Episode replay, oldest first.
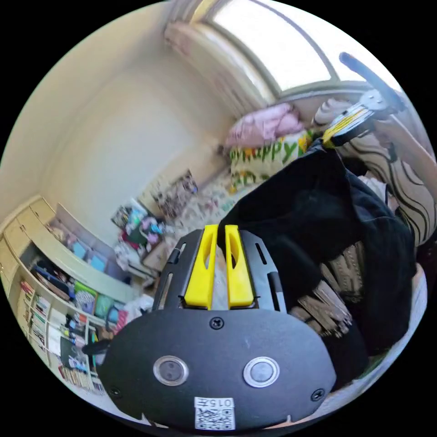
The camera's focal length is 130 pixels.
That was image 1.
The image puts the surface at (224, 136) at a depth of 2.11 m.
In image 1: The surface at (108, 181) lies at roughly 1.75 m from the camera.
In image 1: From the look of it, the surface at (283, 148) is 1.06 m from the camera.
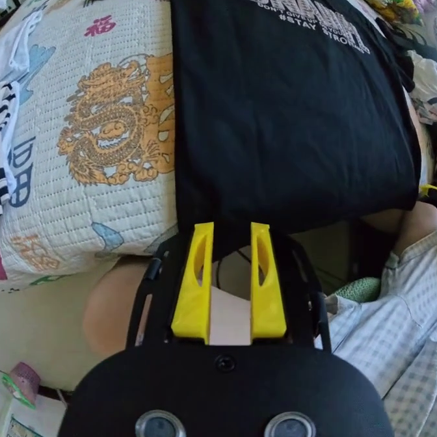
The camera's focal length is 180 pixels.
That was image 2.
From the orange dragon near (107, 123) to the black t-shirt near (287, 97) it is 0.26 m.
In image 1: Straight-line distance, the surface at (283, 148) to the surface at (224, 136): 1.48 m.
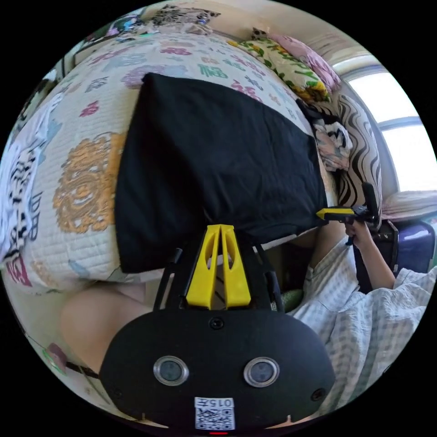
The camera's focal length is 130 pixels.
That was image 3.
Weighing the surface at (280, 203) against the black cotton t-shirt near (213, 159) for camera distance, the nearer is the black cotton t-shirt near (213, 159).
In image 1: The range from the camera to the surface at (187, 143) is 2.01 m.
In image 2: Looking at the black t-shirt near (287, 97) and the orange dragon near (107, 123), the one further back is the black t-shirt.
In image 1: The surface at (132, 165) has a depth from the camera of 1.83 m.
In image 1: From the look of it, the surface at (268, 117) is 1.08 m from the camera.
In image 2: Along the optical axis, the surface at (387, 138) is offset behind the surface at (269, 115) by 0.08 m.
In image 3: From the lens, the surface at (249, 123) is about 0.29 m away.
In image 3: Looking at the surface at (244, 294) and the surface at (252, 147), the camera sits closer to the surface at (244, 294).
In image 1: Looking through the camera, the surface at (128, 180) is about 1.90 m away.
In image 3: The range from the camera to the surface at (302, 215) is 0.37 m.
